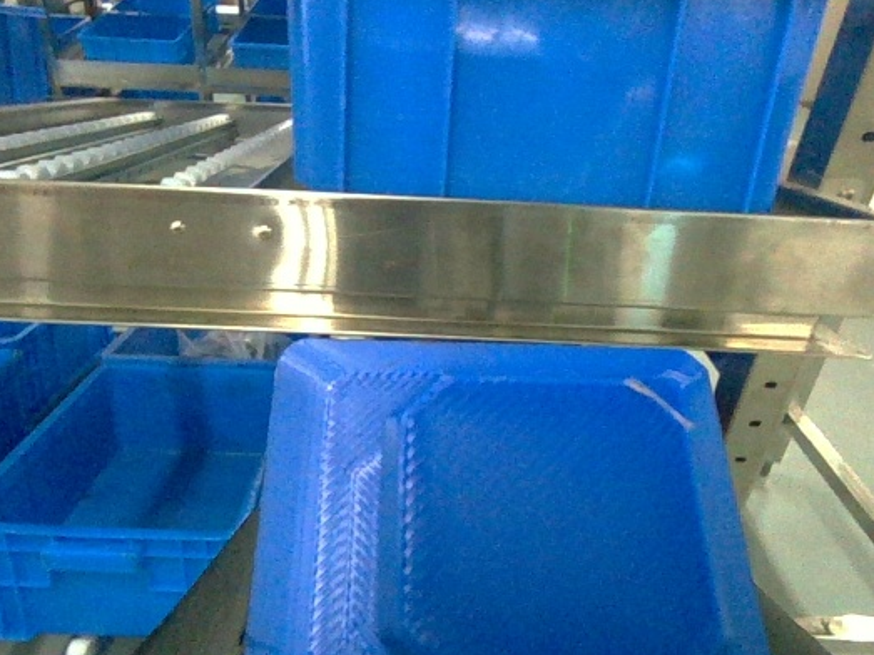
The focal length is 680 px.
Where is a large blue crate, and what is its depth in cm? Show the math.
Position in the image: (592, 67)
Edge pixels: (291, 49), (802, 77)
Span in the image = sqrt((802 - 291)^2 + (77 - 49)^2) = 512 px
True span: about 31.7 cm
Distance from the camera = focal length * true span / span in the image = 680 * 31.7 / 512 = 42.1 cm
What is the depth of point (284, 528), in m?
0.066
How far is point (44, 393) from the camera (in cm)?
122.1
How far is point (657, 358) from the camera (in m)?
0.069
